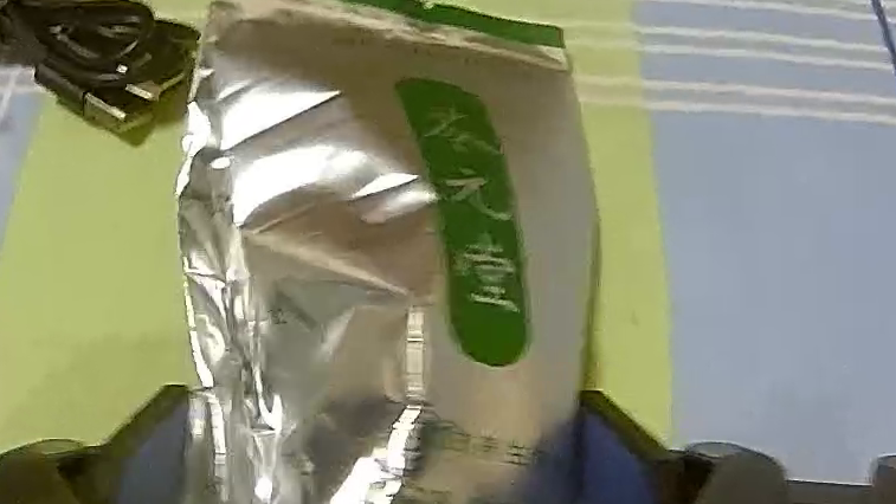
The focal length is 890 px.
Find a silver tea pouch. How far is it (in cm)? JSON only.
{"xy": [382, 192], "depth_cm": 13.1}
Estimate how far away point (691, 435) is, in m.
0.16
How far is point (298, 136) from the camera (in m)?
0.13
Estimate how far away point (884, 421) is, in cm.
16.2
